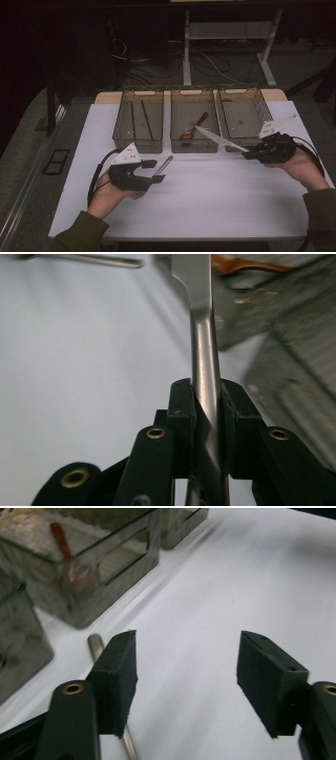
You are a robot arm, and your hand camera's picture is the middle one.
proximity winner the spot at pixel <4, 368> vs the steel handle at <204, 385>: The steel handle at <204, 385>
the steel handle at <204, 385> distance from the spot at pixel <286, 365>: 3 inches
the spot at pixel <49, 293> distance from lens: 10 inches
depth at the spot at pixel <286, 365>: 5 inches
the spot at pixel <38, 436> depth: 8 inches
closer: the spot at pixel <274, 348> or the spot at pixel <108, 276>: The spot at pixel <274, 348>
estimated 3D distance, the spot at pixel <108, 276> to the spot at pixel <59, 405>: 6 inches
